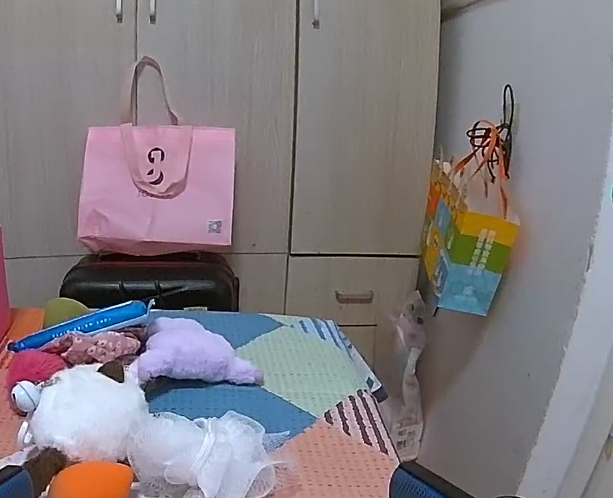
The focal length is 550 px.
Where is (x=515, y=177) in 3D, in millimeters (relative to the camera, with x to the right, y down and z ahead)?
(385, -142, 973)

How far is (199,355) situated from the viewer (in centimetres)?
43.8

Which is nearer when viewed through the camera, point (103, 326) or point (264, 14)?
point (103, 326)

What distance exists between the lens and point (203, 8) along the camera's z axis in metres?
1.131

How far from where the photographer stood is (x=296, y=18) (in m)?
1.181

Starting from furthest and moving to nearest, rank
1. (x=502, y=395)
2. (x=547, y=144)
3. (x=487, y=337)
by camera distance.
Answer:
(x=487, y=337)
(x=502, y=395)
(x=547, y=144)

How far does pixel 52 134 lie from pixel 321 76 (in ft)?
2.004

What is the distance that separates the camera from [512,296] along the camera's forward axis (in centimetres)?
96.2

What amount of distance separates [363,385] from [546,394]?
0.475 metres

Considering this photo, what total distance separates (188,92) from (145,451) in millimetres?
1000

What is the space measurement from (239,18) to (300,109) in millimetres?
247

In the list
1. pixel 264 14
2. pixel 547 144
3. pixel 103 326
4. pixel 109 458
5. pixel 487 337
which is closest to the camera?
pixel 109 458

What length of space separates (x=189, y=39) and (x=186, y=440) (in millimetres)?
1029

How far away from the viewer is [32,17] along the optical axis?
3.438ft

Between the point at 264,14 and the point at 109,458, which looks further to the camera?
the point at 264,14

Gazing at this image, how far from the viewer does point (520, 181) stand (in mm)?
953

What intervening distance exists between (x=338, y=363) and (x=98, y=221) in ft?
2.382

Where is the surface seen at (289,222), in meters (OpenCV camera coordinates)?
(-0.038, -0.062, 1.312)

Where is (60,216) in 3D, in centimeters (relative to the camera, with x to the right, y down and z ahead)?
(-55.0, -8.7, 118.1)

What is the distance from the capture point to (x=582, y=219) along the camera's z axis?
2.506ft

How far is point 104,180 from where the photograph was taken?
1087mm

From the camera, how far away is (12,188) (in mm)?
1139

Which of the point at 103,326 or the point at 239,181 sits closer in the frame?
the point at 103,326
